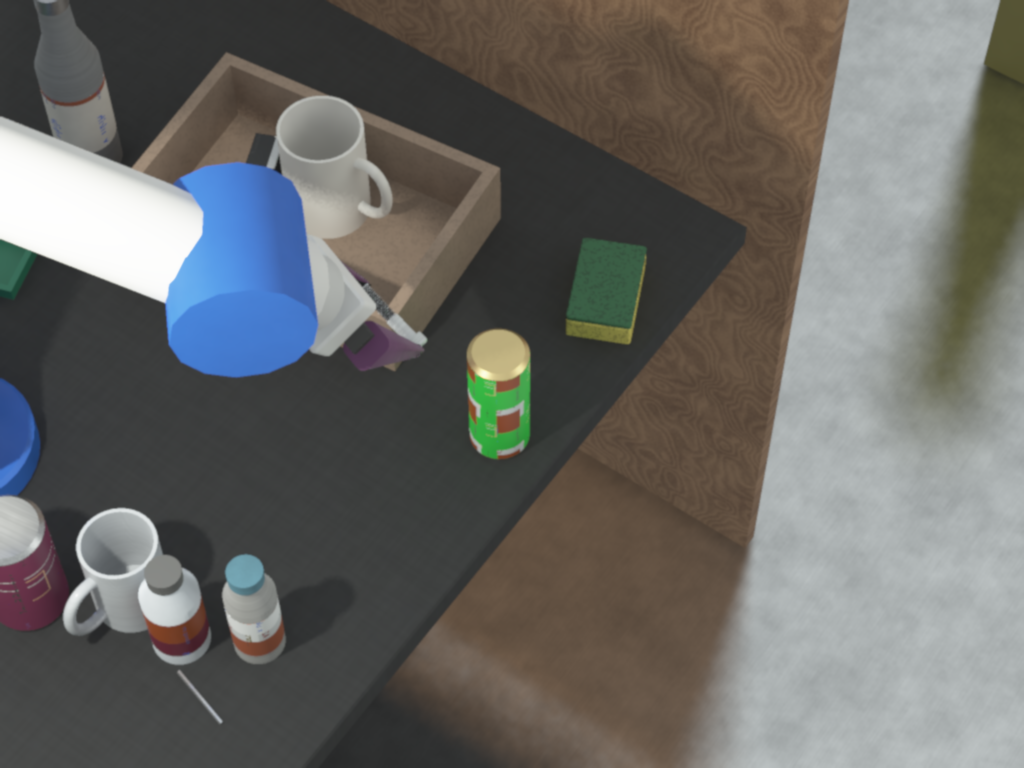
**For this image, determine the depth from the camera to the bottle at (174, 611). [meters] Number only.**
1.76

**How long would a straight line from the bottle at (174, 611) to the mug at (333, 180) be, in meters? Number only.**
0.45

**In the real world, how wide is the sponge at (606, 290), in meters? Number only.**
0.06

